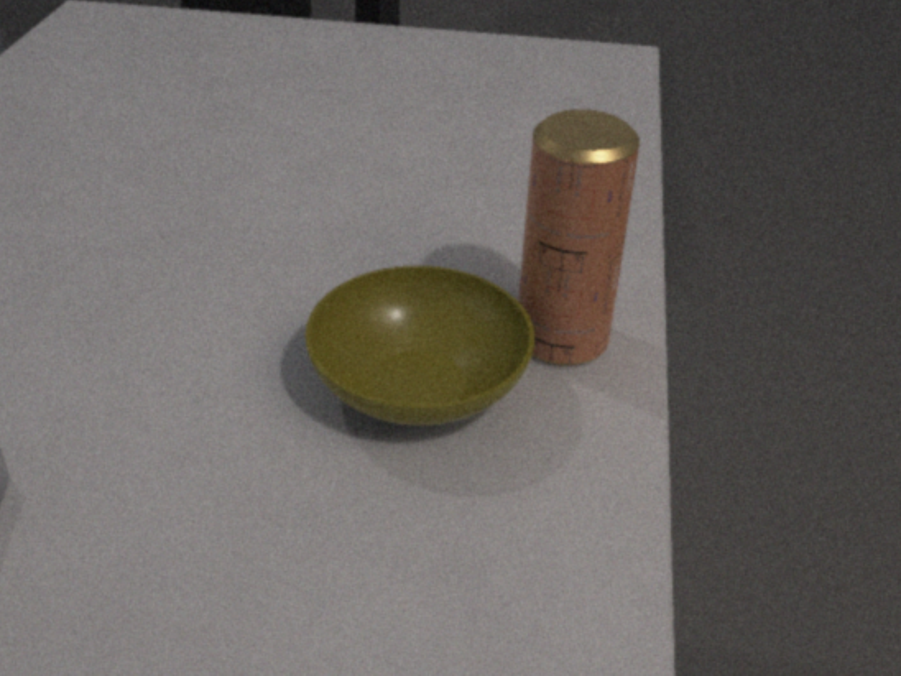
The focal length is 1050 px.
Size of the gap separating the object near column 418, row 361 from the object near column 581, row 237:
0.5 cm
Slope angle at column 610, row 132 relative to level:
0 deg
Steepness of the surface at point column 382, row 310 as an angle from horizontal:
46 deg
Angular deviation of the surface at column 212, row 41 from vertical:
90 deg
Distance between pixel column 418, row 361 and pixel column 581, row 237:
11.7 cm
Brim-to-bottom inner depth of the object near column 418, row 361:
3.5 cm
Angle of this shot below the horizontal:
38 deg
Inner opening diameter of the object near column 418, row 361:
11.4 cm
